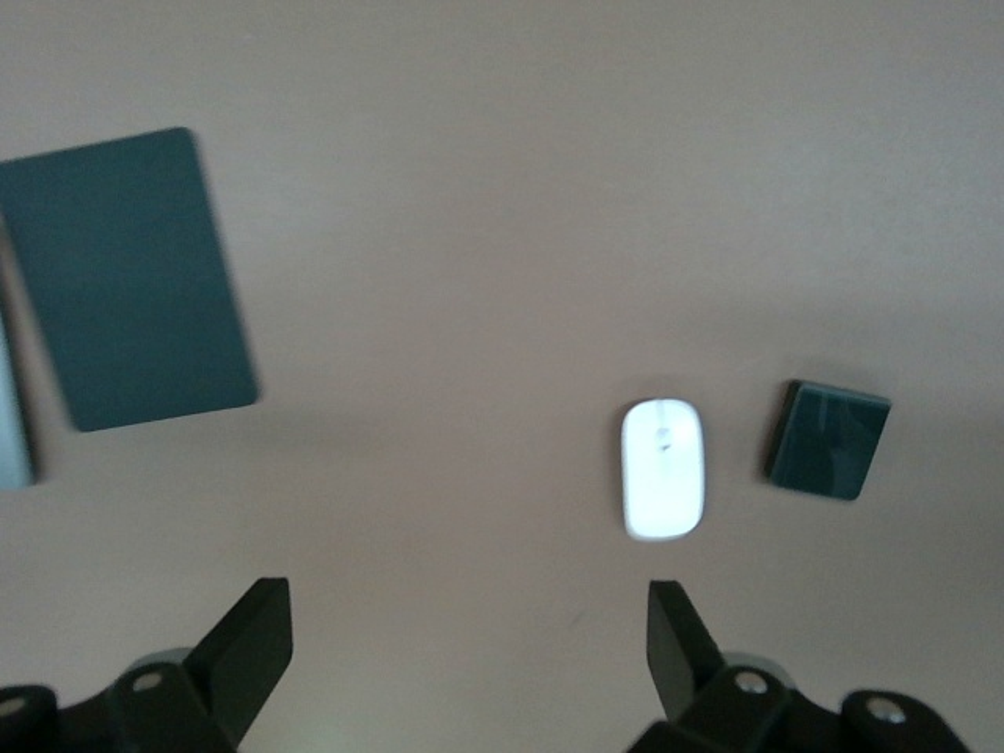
est. length of the white mouse at (x=661, y=435) = 0.110 metres.
the white mouse at (x=661, y=435) est. width = 0.060 metres.
the white mouse at (x=661, y=435) depth (from camera) = 0.449 metres.
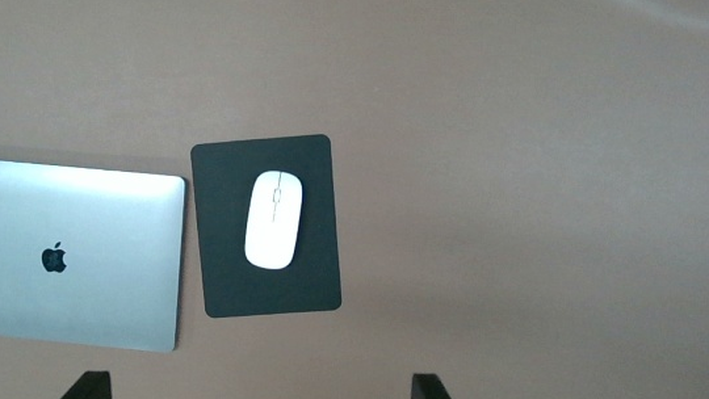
the white mouse at (x=279, y=189) depth (from camera) = 0.584 metres.
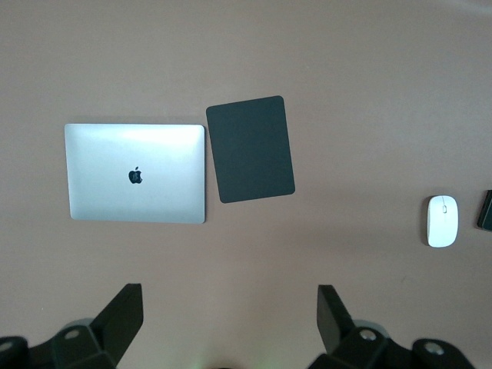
the mouse at (x=443, y=207) depth (from camera) = 0.615 metres.
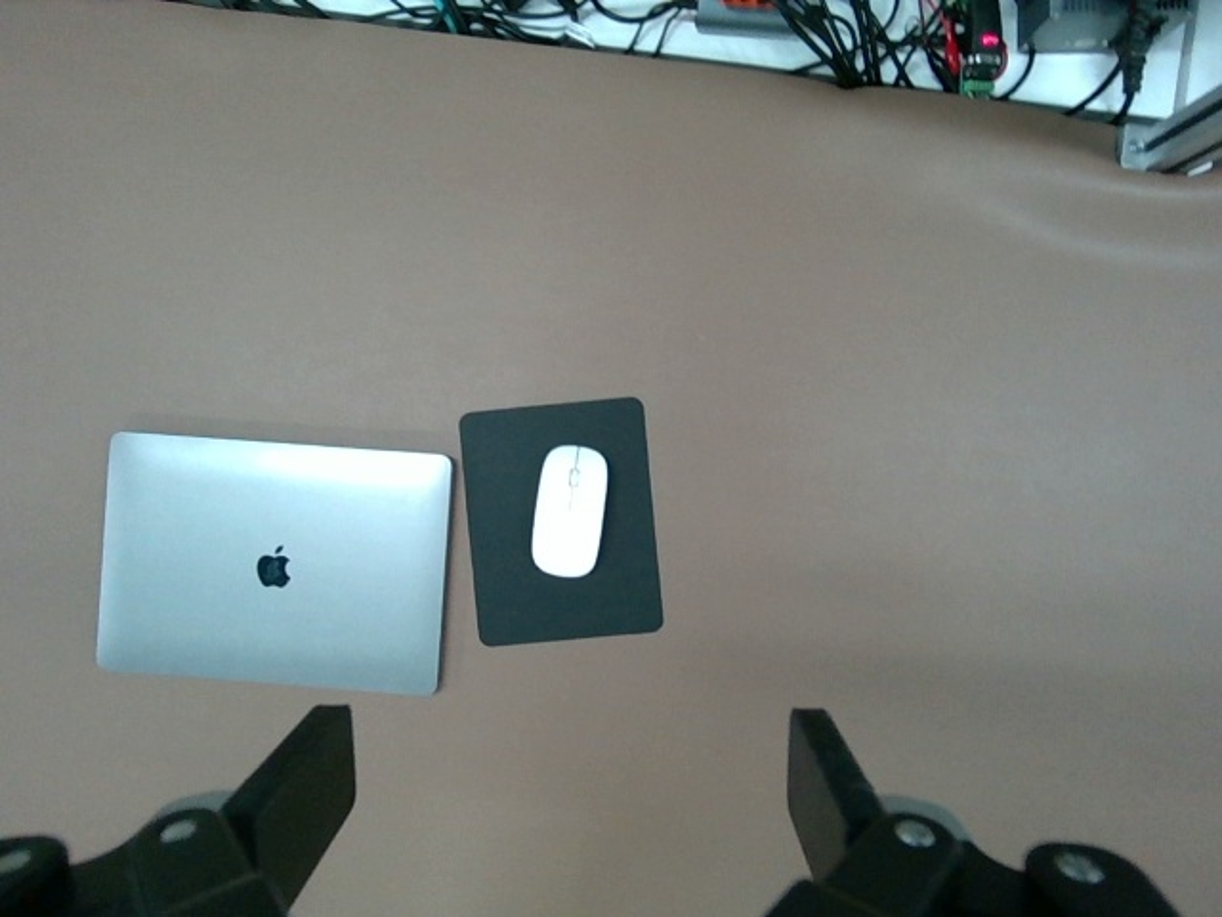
the white mouse at (x=569, y=505) depth (from camera) = 0.640 metres.
